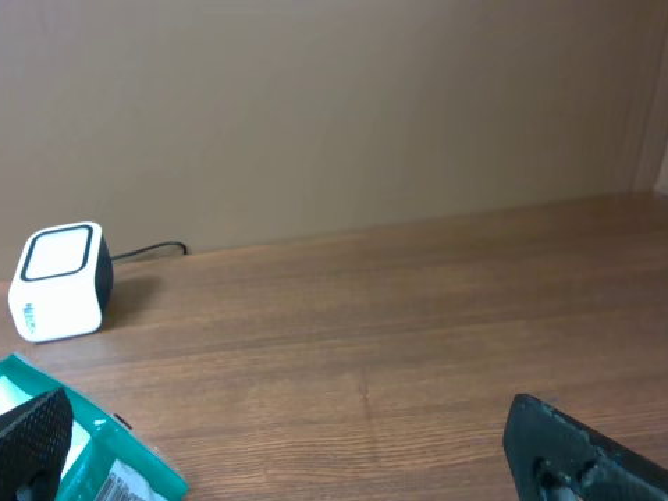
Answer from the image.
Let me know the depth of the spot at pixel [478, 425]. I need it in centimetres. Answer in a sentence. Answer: The spot at pixel [478, 425] sits about 32.6 cm away.
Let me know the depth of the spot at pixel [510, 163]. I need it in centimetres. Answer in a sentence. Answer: The spot at pixel [510, 163] sits about 64.4 cm away.
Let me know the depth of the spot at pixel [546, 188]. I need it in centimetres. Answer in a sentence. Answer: The spot at pixel [546, 188] sits about 67.0 cm away.
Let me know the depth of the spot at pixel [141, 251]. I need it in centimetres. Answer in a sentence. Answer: The spot at pixel [141, 251] sits about 60.9 cm away.
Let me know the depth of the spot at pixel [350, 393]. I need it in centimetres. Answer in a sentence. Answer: The spot at pixel [350, 393] sits about 36.0 cm away.
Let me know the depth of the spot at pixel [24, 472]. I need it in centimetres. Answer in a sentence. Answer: The spot at pixel [24, 472] sits about 7.4 cm away.
